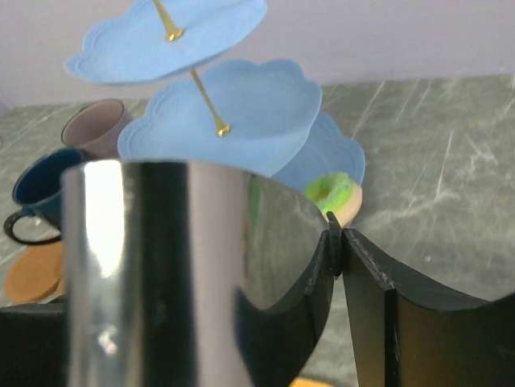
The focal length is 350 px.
How far forward until the jaws are level with the green doughnut located at x=329, y=189?
=> about 13.8 centimetres
Can you tell me the distance from the gripper's fingers to the dark-blue mug located at x=38, y=185?
=> about 41.7 centimetres
How far in the gripper's pointing direction does the mauve mug located at x=92, y=129 lie beyond the fingertips?
=> about 29.7 centimetres
Checking alignment with the green doughnut located at x=329, y=189: does the arm go left or right?
=> right
